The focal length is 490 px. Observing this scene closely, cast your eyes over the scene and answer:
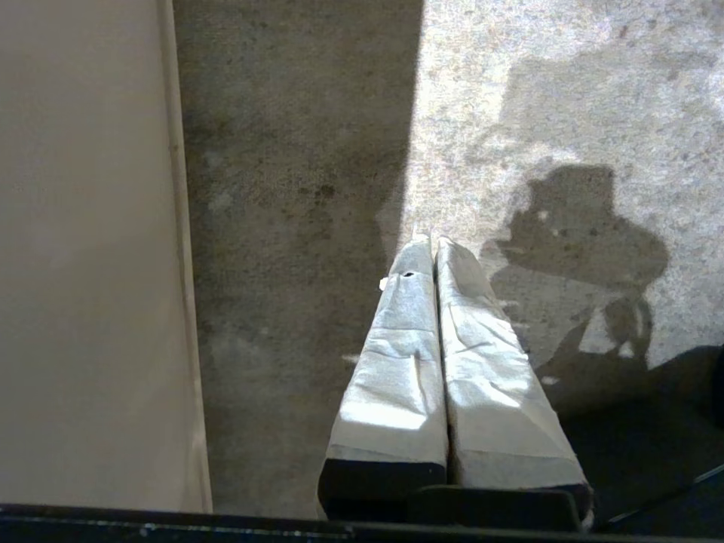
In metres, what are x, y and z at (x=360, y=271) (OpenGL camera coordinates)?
(-0.001, -0.001, -0.467)

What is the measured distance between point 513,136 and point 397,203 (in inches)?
4.51

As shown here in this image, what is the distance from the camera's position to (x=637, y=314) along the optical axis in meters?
0.45

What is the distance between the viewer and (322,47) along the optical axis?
1.300 feet

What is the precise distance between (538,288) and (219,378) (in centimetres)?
34.2

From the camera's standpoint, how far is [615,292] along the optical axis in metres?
0.45

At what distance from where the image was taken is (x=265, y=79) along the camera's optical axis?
16.16 inches

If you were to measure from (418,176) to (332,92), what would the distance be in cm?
10.1

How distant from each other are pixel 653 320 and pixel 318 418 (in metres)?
0.36

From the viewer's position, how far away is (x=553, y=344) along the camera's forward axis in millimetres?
473

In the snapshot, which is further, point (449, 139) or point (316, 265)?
point (316, 265)

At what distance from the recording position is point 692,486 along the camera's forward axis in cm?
28.1

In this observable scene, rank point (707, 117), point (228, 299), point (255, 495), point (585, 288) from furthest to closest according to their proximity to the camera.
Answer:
point (255, 495) → point (228, 299) → point (585, 288) → point (707, 117)

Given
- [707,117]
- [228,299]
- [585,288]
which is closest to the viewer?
[707,117]

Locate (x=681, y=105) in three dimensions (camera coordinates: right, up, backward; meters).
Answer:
(0.257, 0.133, -0.379)

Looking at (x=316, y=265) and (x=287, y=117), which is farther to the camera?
(x=316, y=265)

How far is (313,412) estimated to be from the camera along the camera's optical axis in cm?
53.6

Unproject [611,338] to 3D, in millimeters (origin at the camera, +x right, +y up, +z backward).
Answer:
(244, -66, -463)

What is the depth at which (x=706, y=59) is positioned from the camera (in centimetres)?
36.5

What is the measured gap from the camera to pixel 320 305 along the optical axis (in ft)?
1.59

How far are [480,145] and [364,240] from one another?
0.13 metres

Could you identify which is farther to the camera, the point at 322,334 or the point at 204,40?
the point at 322,334

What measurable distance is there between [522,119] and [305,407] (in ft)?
1.19
